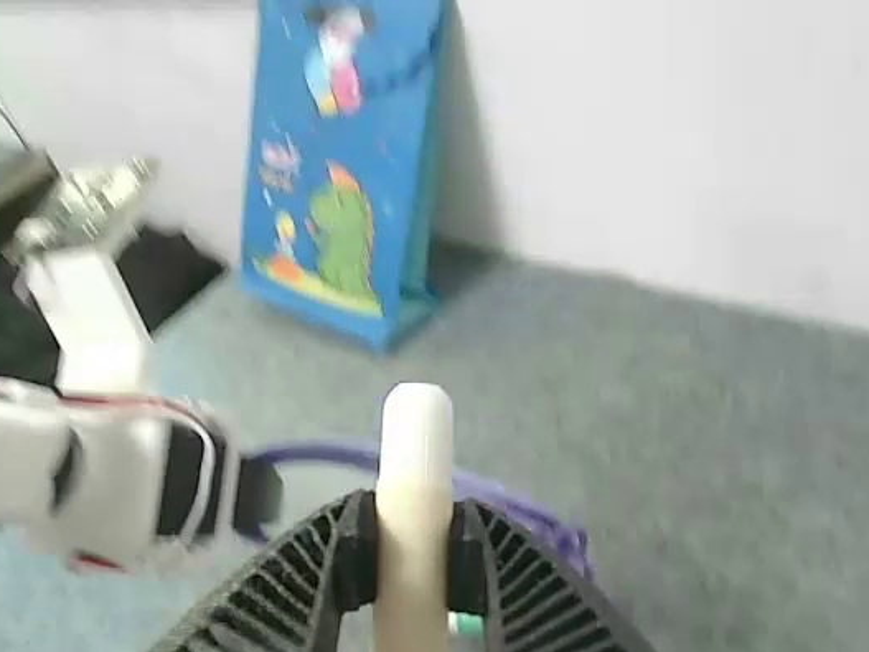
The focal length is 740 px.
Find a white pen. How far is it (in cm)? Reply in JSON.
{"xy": [416, 446], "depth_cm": 12.9}
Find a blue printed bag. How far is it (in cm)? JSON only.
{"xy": [352, 167], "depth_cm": 61.9}
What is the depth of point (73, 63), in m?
0.875
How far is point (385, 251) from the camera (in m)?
0.612
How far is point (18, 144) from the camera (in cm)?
111.8
